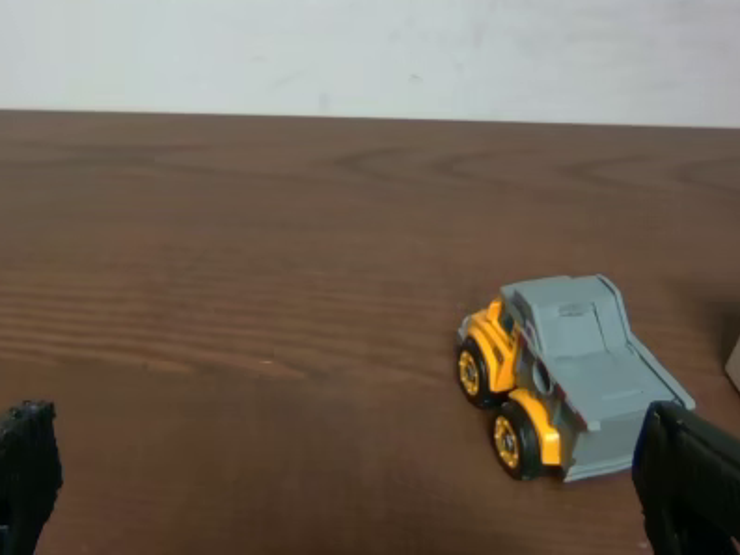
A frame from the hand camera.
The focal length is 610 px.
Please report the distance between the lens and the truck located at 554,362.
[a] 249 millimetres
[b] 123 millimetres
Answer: a
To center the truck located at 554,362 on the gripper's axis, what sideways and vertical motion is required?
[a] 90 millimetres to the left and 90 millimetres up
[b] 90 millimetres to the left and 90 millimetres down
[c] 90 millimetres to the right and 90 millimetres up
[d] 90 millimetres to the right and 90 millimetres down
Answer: d
